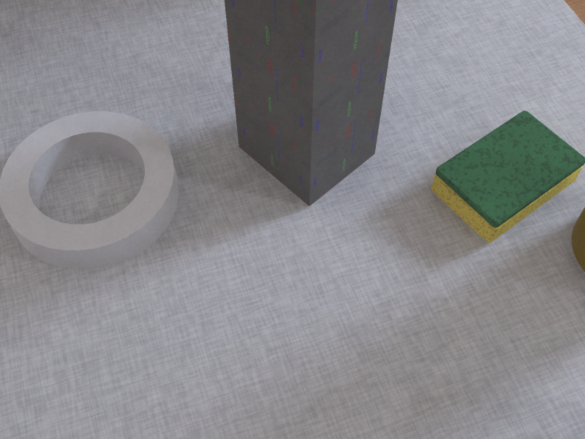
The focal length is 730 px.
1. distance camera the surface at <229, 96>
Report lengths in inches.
Along the camera's viewing axis, the surface at <229, 96> is 21.7 inches out.
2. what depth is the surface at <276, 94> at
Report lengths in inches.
The camera is separated from the surface at <276, 94> by 17.1 inches.
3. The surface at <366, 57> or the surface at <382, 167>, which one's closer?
Weighing the surface at <382, 167> against the surface at <366, 57> for camera distance, the nearer is the surface at <366, 57>.
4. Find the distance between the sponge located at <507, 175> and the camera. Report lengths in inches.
The camera sees the sponge located at <507, 175> at a depth of 18.9 inches.
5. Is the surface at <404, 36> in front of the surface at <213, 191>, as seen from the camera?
Nope.
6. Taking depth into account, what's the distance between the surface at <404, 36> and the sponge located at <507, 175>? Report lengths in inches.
In the real scene, the surface at <404, 36> and the sponge located at <507, 175> are separated by 6.6 inches, point to point.
